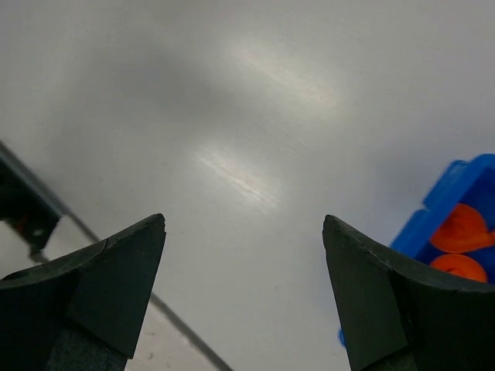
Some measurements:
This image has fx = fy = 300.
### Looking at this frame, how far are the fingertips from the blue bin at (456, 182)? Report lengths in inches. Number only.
6.9

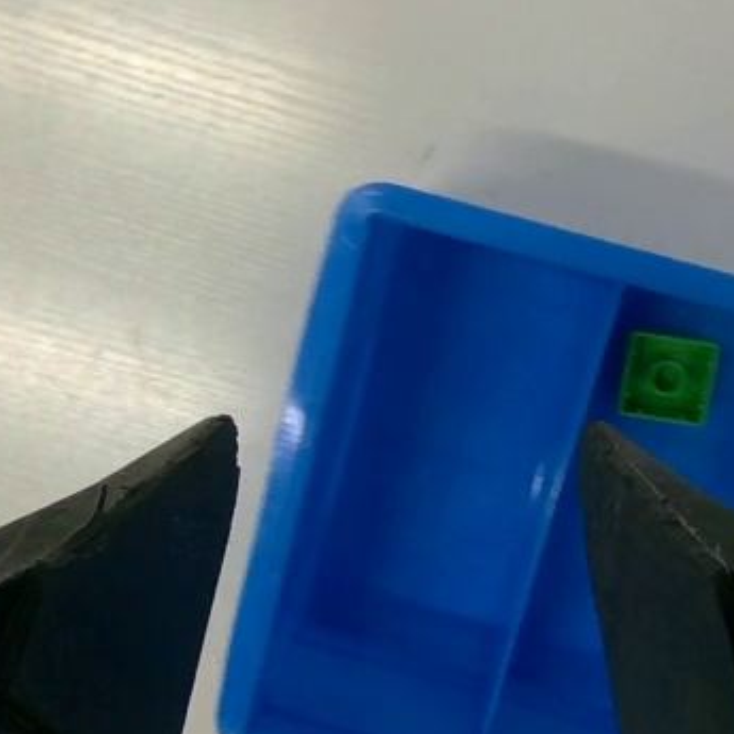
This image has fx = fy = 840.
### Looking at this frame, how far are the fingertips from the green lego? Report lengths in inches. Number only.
7.4

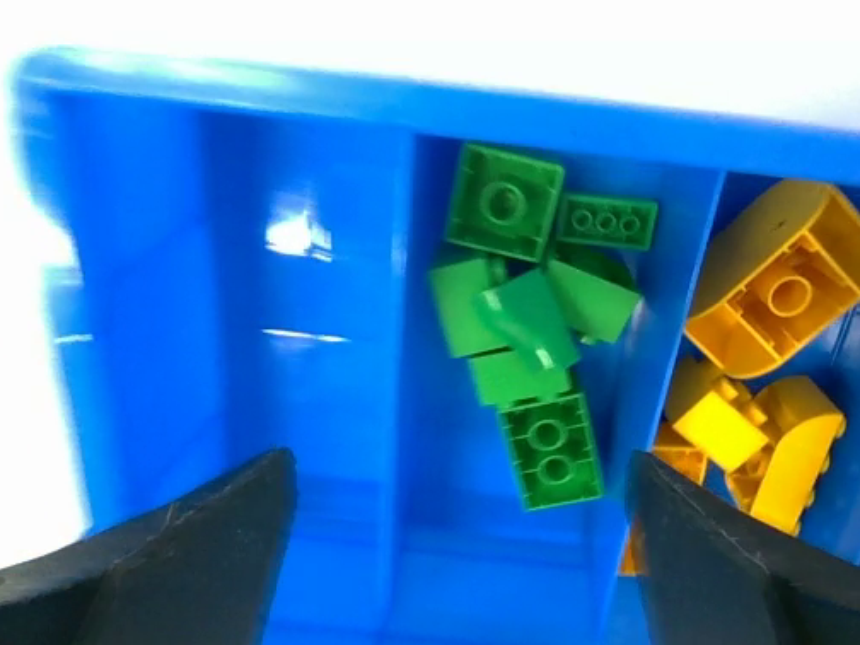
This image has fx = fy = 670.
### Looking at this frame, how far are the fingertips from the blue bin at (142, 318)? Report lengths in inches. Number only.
4.8

